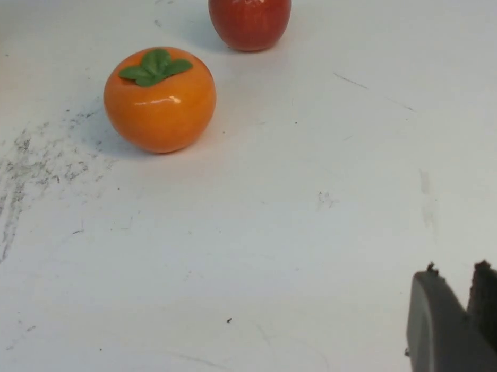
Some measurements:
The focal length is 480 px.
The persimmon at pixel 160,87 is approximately 8.2 cm in width.
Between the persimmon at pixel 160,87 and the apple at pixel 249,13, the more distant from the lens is the apple.
